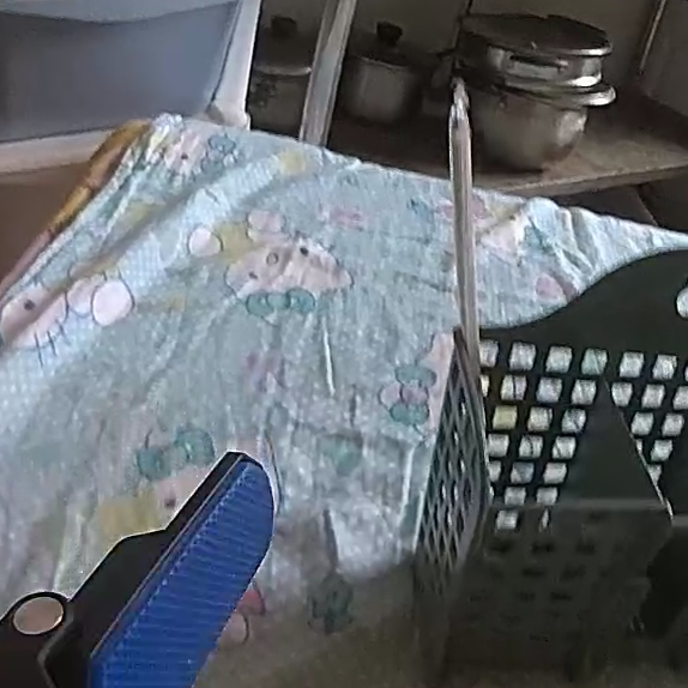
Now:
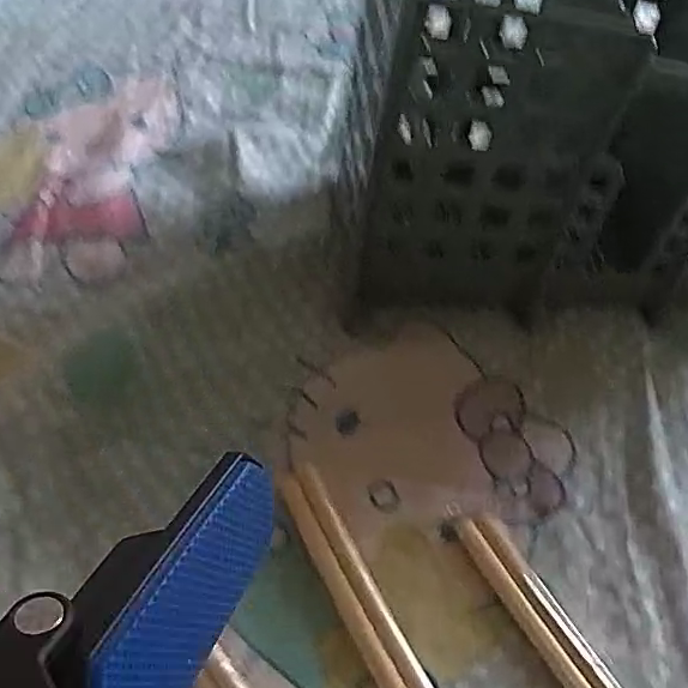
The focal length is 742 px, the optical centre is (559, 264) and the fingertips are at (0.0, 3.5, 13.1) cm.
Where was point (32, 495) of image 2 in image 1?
out of view
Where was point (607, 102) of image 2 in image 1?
[636, 552]
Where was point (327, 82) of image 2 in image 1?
[402, 452]
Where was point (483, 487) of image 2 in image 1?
out of view
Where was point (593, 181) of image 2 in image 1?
[628, 590]
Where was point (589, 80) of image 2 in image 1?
[622, 539]
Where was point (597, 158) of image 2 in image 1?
[630, 579]
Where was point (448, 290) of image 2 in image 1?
[512, 660]
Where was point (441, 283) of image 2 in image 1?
[506, 655]
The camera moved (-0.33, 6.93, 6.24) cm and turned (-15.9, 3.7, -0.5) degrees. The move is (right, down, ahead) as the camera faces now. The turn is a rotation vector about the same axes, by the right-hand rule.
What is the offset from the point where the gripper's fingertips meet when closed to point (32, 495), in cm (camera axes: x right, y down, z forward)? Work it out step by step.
Same point in image 1: out of view, so can't triangulate
Depth: about 13.6 cm
Right of the camera: about -12.4 cm
Down from the camera: about 5.5 cm
From the fingertips = (right, down, depth) - fingertips = (-12.4, 5.5, 13.6) - (0.0, 3.5, 13.1) = (-12.4, 2.0, 0.5) cm
Would closing now pinch that exact spot? no
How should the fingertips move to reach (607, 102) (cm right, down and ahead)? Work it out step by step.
Same point in image 1: (636, 552)
Lens distortion: too large to triangulate
Depth: about 18.8 cm
Right of the camera = (x - centre x) * depth / focal length = (607 - 559) * 18.8 / 742 = 1.2 cm
Down from the camera = (y - centre y) * depth / focal length = (102 - 264) * 18.8 / 742 = -4.1 cm
From the fingertips = (right, down, depth) - fingertips = (1.2, -4.1, 18.8) - (0.0, 3.5, 13.1) = (1.2, -7.6, 5.7) cm
Would closing now pinch that exact spot? no
